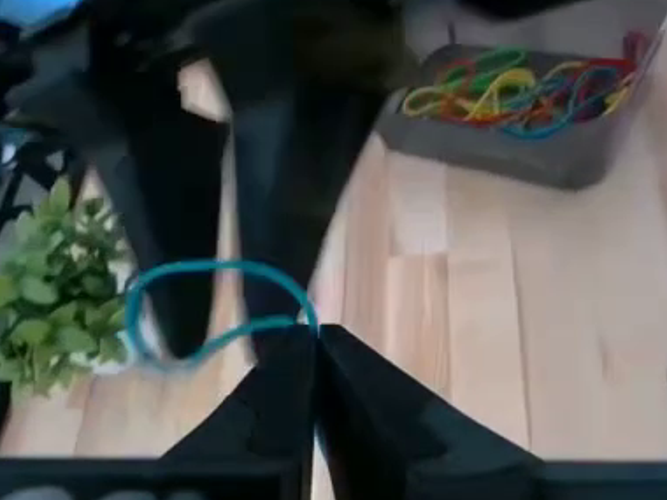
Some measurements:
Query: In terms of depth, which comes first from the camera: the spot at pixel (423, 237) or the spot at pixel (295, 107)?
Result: the spot at pixel (295, 107)
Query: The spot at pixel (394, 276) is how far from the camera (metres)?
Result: 0.435 meters
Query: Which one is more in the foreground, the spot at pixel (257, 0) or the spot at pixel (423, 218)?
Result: the spot at pixel (257, 0)
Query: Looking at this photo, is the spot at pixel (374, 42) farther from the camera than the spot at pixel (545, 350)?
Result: no
